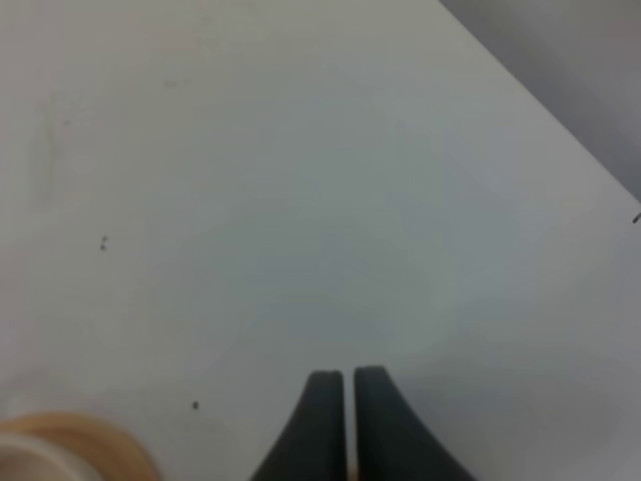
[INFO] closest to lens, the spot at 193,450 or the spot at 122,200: spot at 193,450
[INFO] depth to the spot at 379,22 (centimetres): 29.0
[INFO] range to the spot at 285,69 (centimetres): 26.6
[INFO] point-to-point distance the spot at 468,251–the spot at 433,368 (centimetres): 5.3
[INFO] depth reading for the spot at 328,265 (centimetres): 22.9
